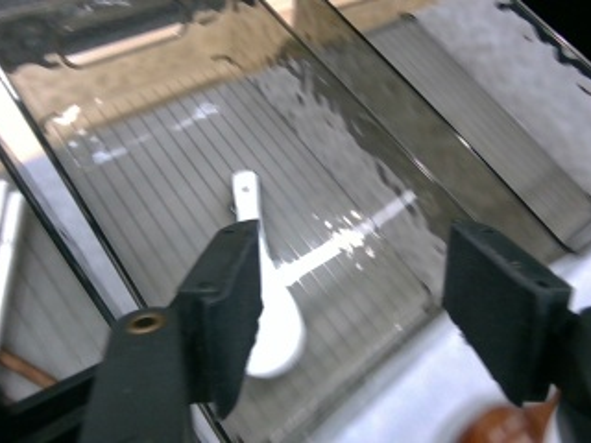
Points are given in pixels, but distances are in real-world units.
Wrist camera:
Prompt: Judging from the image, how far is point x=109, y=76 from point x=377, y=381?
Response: 269 mm

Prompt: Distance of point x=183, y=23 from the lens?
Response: 291 mm

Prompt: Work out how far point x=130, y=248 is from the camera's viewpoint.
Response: 249 mm

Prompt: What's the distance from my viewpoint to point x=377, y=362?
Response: 239 mm

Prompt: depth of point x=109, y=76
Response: 286 mm

